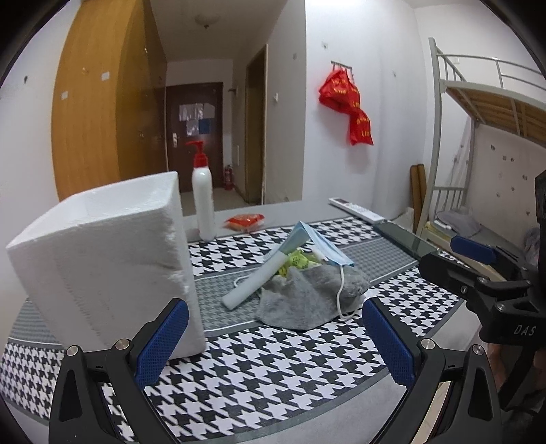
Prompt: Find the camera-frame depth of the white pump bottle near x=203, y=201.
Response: Approximately 379 mm.

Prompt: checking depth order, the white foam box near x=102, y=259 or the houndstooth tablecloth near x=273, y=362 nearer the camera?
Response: The white foam box is the nearer one.

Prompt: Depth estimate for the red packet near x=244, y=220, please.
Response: 461 mm from the camera.

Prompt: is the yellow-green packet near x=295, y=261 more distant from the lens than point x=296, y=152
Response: no

